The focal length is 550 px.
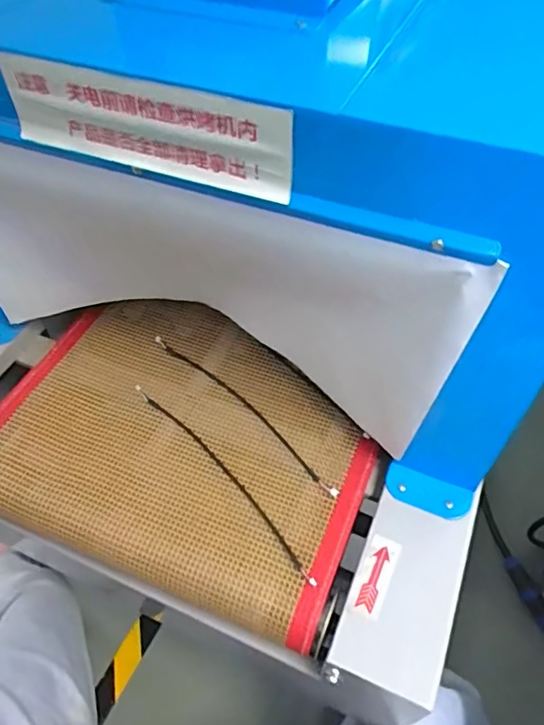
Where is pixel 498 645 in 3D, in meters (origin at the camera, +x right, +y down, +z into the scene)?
(0.447, 0.558, 1.083)

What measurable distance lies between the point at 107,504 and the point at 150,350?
7.66 inches

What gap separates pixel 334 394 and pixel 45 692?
448mm

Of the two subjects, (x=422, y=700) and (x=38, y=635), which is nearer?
(x=422, y=700)

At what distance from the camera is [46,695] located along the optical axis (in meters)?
0.590

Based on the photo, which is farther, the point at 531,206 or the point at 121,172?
the point at 121,172

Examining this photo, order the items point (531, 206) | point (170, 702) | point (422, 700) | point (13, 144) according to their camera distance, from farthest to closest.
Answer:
point (170, 702)
point (13, 144)
point (422, 700)
point (531, 206)

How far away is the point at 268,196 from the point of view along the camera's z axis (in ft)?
1.229

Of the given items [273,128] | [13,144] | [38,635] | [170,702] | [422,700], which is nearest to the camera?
[273,128]

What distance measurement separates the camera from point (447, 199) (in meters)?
0.307

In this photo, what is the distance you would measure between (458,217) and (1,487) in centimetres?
51.5

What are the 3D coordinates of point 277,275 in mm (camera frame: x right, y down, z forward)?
(5, -76, 483)

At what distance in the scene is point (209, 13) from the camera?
1.400 feet

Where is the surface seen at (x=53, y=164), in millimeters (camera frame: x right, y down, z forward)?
(-180, -163, 451)

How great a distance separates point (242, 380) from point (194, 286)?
12.3 cm

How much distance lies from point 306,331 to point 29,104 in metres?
0.301

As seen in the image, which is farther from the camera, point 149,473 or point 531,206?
point 149,473

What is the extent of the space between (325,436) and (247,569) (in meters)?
0.158

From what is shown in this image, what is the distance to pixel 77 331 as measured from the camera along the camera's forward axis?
26.70 inches

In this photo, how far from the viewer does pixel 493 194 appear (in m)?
0.290

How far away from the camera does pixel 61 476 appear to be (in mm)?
581

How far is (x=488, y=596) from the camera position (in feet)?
3.731

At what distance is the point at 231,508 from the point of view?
537mm
